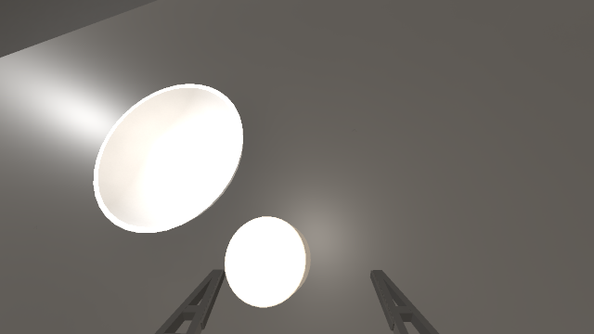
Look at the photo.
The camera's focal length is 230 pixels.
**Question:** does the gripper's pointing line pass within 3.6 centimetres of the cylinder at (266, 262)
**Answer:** Yes.

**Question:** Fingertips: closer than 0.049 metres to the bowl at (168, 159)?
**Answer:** No.

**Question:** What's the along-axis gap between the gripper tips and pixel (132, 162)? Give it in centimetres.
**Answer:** 6.0 centimetres.

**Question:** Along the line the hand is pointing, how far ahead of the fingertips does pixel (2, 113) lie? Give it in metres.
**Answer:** 0.132 metres more.

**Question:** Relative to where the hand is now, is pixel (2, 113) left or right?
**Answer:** That's left.

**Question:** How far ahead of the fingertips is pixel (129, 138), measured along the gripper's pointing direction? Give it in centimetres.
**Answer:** Looks like 6.6 centimetres.

